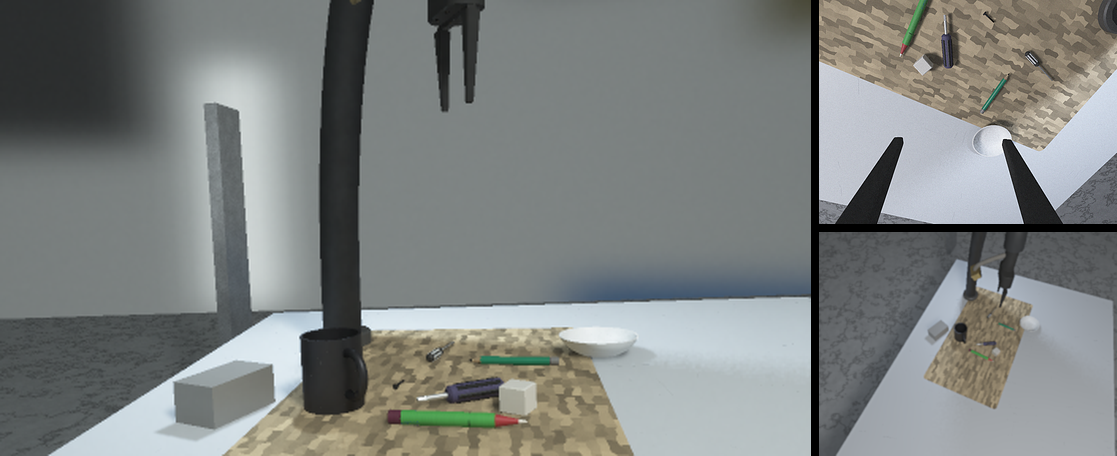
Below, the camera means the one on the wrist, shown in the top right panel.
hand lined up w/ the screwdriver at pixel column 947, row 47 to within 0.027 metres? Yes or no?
Yes
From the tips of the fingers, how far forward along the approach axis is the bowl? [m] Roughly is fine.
Approx. 0.31 metres
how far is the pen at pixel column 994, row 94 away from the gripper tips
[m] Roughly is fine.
Approx. 0.34 metres
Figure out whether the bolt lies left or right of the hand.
Right
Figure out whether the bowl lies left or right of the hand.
Right
